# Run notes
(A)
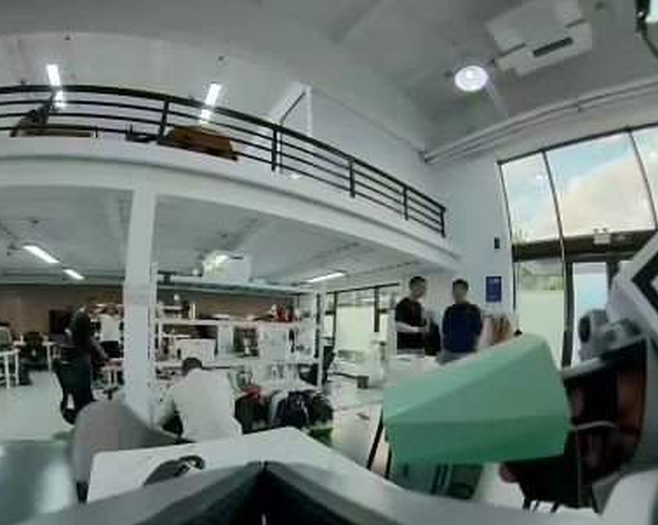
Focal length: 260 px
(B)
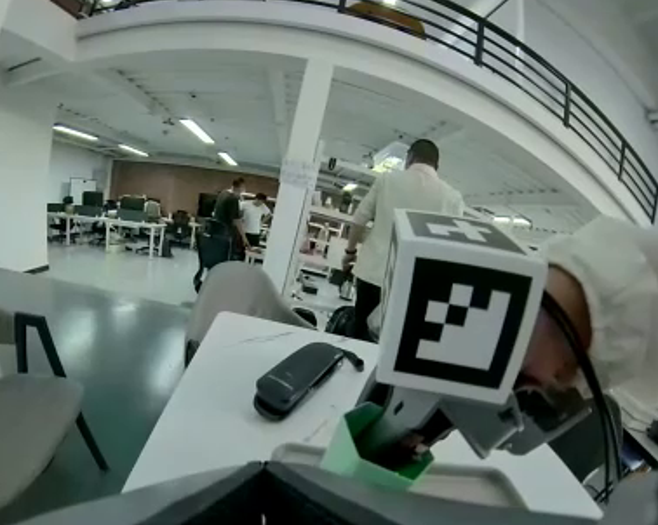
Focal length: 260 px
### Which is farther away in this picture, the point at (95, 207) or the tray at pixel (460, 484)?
the point at (95, 207)

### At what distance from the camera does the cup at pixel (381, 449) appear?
~0.14 m

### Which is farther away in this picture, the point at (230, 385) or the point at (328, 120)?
the point at (328, 120)

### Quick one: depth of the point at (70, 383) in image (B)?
~0.45 m

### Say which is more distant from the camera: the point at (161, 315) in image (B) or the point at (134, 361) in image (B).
the point at (161, 315) in image (B)

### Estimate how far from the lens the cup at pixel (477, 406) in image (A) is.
~0.12 m

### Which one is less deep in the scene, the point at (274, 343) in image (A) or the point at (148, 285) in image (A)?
the point at (148, 285) in image (A)

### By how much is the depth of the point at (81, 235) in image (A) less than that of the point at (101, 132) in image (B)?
0.81 m

